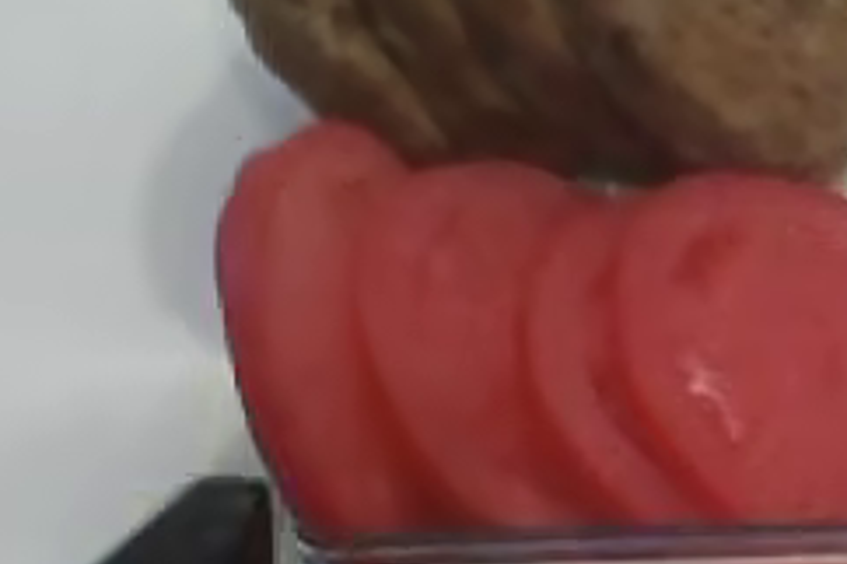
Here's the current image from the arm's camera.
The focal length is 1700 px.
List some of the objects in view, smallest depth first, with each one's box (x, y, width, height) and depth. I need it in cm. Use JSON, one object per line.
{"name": "red tomato slice", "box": [217, 123, 210, 416], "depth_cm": 27.8}
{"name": "red tomato slice", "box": [525, 200, 185, 325], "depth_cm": 29.1}
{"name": "red tomato slice", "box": [357, 161, 231, 368], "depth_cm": 30.0}

